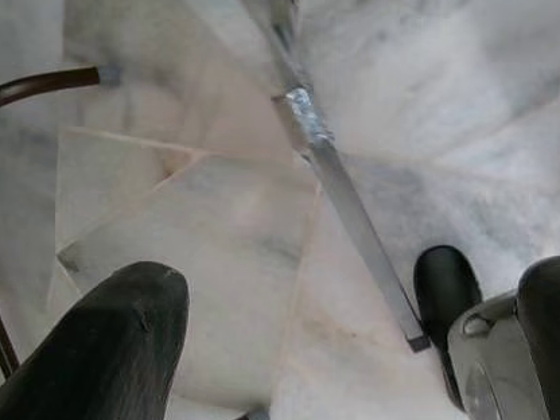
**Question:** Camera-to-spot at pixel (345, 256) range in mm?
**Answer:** ~620 mm.

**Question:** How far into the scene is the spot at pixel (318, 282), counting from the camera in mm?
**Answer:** ~623 mm.

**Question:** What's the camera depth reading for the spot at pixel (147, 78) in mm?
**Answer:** ~691 mm.

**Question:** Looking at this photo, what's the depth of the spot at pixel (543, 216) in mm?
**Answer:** ~580 mm.

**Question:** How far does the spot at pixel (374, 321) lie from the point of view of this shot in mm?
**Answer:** ~606 mm.

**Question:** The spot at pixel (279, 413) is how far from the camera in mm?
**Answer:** ~621 mm.

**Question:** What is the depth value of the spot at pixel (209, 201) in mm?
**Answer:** ~661 mm.

